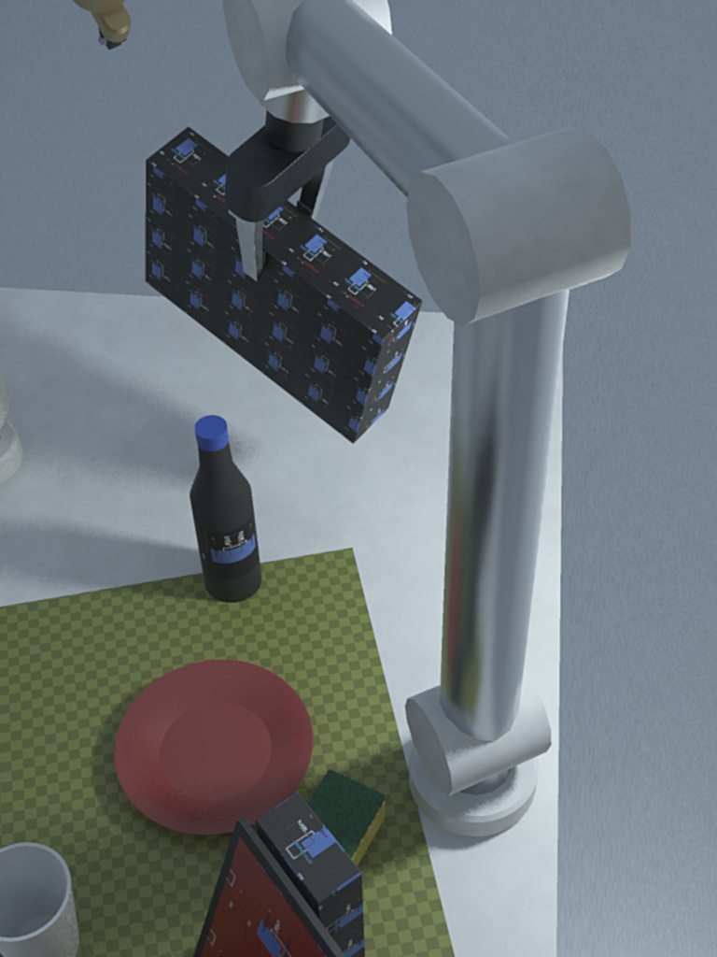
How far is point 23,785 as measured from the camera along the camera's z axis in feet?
4.104

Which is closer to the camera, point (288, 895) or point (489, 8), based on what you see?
point (288, 895)

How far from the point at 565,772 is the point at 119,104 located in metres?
2.039

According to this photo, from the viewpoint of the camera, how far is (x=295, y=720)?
1275 mm

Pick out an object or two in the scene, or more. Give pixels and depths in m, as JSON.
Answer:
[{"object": "box", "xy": [298, 301], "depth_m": 1.228}]

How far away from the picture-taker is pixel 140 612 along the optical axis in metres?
1.379

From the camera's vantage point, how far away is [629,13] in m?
3.518

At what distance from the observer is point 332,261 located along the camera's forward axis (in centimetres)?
121.2

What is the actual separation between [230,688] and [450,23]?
8.597 ft

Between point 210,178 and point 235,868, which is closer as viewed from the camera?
point 235,868

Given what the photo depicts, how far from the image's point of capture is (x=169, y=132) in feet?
10.508

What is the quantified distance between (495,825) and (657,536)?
1.254 metres

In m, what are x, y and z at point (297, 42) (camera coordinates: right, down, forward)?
(-0.042, -0.302, 0.934)

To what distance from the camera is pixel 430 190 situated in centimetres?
74.6

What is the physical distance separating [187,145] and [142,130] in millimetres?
2060

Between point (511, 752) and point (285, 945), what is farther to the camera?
point (511, 752)

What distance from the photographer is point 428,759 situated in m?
1.175

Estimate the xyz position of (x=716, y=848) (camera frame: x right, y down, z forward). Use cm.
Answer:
(52.5, 54.2, 197.6)
